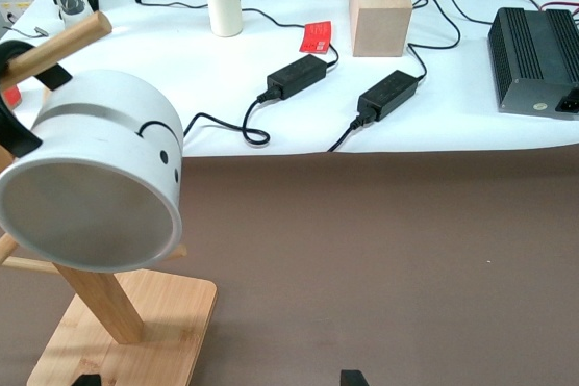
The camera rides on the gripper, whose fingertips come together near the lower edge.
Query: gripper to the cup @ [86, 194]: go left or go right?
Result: left
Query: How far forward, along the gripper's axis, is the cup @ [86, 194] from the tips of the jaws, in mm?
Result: 58
